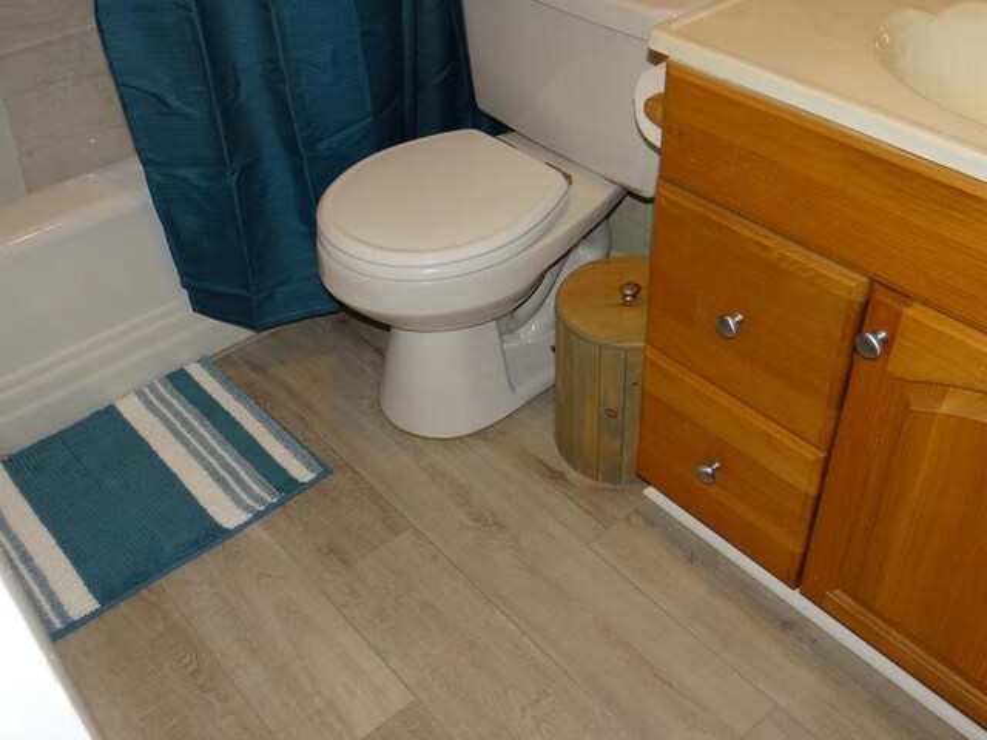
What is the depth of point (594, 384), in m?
1.601
